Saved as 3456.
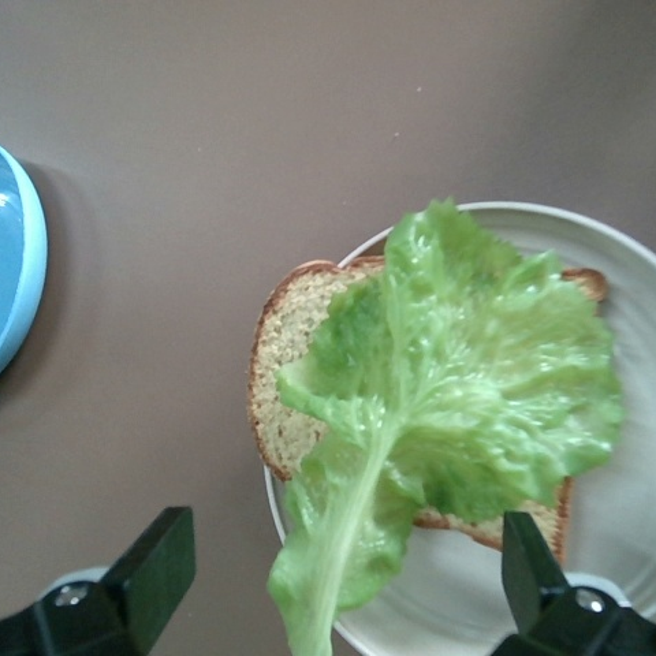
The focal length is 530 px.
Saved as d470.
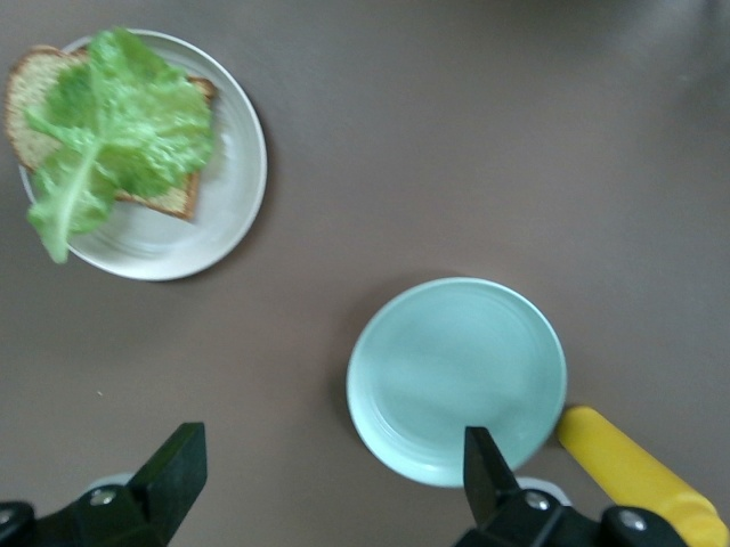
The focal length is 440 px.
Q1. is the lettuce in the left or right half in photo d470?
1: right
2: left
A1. 2: left

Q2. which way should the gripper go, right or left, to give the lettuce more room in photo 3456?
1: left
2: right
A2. 1: left

